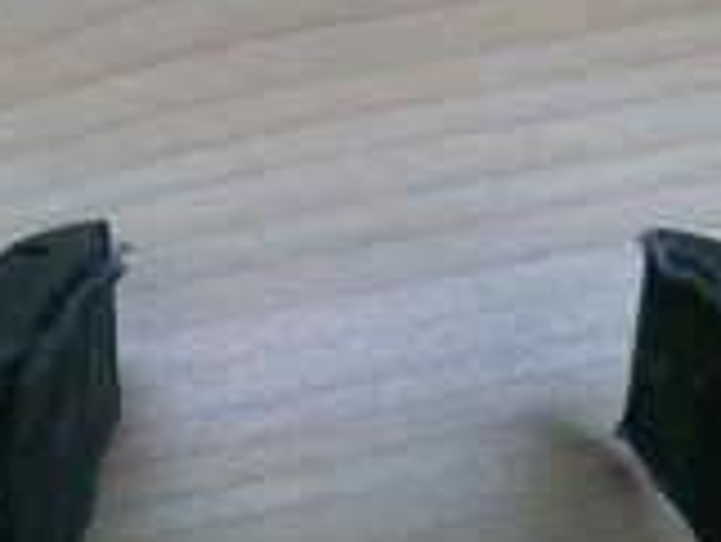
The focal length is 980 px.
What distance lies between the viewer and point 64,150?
4.85 inches

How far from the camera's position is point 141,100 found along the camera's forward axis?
0.421 feet

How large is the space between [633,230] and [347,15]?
5.0cm

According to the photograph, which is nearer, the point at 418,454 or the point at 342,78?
the point at 418,454

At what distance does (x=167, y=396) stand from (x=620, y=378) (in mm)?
53

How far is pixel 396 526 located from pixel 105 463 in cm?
3.2

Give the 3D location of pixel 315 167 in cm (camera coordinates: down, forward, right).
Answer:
(-1.4, 12.7, -0.6)

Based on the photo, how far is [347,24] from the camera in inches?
5.52

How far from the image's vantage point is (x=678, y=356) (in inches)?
3.51

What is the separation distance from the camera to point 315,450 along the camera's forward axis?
10.8cm

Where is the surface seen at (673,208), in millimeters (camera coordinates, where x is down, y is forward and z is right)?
(-8, 132, 41)

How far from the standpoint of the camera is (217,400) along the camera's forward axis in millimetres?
109

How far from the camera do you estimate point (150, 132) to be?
0.414ft

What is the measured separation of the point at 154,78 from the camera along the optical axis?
0.131 metres

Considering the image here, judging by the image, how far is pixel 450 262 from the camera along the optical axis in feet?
0.403

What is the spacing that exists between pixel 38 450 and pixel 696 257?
59mm

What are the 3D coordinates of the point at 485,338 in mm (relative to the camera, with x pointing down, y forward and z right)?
(8, 118, 15)

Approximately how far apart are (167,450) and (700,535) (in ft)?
0.177

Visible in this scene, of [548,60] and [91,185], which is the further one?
[548,60]

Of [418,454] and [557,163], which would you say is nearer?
[418,454]

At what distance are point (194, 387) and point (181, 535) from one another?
0.017 metres
